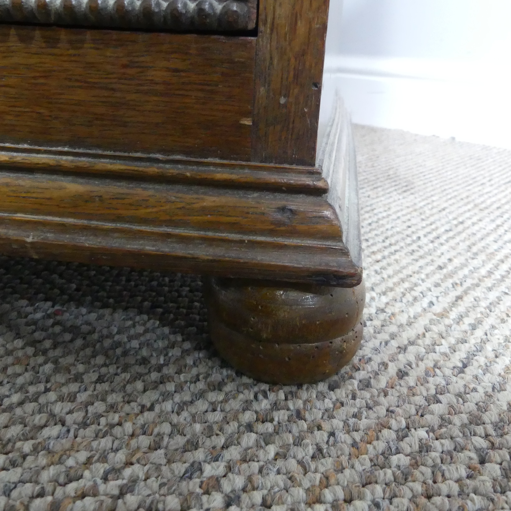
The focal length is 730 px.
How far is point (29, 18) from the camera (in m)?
0.441
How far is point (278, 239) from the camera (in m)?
0.461
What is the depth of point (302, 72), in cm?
44.4
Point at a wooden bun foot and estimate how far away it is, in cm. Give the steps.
Pixel: (284, 327)
Endpoints: (209, 319), (361, 336)
Apparent size = √((361 − 209)² + (336 − 319)²) = 153 px
Actual size ≈ 10.2 cm
Depth = focal length × actual size / apparent size = 730 × 10.2 / 153 = 48.7 cm
